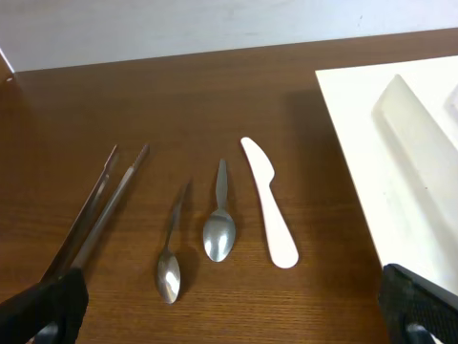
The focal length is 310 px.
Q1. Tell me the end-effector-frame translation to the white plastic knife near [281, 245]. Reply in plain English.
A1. The fingertips will meet the white plastic knife near [281, 245] after a gripper-frame move of 4 centimetres to the right, 10 centimetres down and 14 centimetres forward.

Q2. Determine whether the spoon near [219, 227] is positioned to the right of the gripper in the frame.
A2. No

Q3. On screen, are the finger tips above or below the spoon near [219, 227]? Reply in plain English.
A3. The finger tips appear below the spoon near [219, 227] in the picture.

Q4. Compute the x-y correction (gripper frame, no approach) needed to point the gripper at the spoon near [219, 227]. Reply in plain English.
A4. The alignment correction needed for the spoon near [219, 227] in the gripper's own frame is 1 centimetre to the left and 9 centimetres down.

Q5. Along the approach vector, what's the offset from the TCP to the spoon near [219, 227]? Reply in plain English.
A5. The remaining forward travel before the fingers are even with the spoon near [219, 227] is 15 centimetres.

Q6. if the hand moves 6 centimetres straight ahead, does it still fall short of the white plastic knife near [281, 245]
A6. Yes

